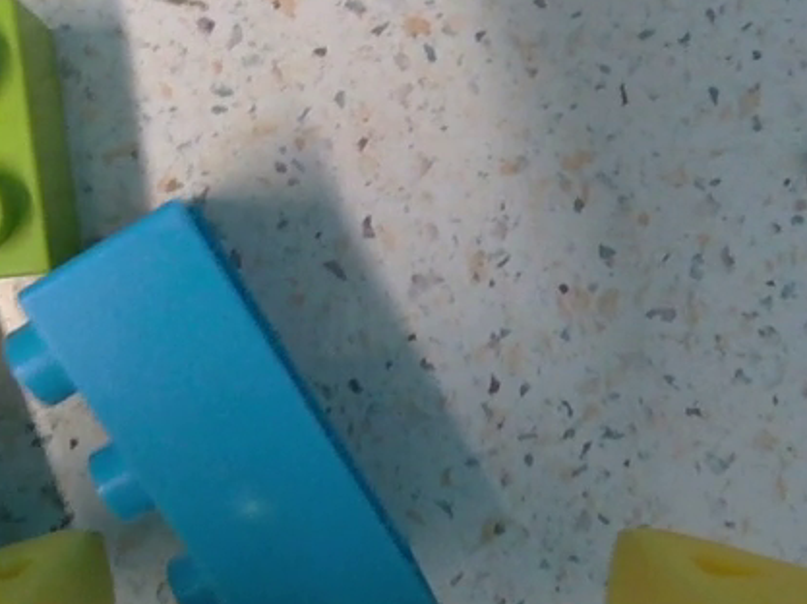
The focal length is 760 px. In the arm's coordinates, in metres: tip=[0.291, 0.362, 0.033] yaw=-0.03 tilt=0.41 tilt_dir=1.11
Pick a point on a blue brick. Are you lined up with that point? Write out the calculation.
Blue brick: pixel (146, 326)
Where the gripper would land: (356, 566)
Gap right in the image ≈ -0.023 m
Gap up in the image ≈ 0.031 m
Image right, in the arm's axes = (cos(yaw), sin(yaw)) = (cos(-0.03), sin(-0.03)) = (1.000, -0.030)
Image up, in the arm's axes = (-sin(yaw), cos(yaw)) = (0.030, 1.000)
Move = gap right × image right + gap up × image up = -0.023 × (1.000, -0.030) + 0.031 × (0.030, 1.000) = (-0.022, 0.032) m
Target = tip + move = (0.291, 0.362) + (-0.022, 0.032) = (0.269, 0.394) m
Distance to move = √((-0.022)² + 0.032²) = 0.039 m
Lined up (within 0.02 m)? 0.039 ≥ 0.02, so no
